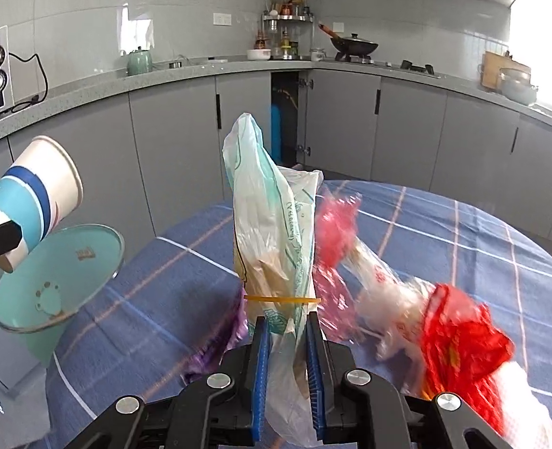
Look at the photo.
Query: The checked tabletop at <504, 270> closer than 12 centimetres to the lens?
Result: nope
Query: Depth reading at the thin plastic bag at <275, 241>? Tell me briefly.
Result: From the viewpoint of this photo, the thin plastic bag at <275, 241> is 12.6 centimetres away.
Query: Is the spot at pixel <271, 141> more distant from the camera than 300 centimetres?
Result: nope
